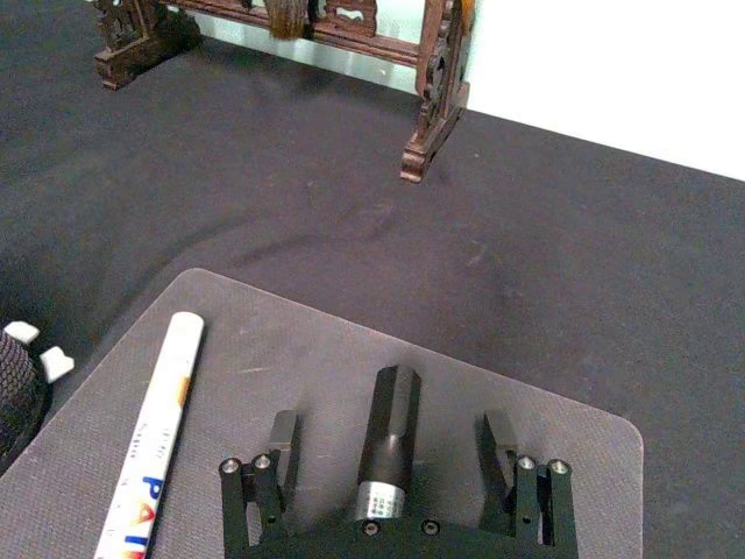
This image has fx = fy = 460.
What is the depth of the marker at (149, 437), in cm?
16.7
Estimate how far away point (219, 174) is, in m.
0.291
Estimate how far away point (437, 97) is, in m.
0.270
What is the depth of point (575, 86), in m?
0.299
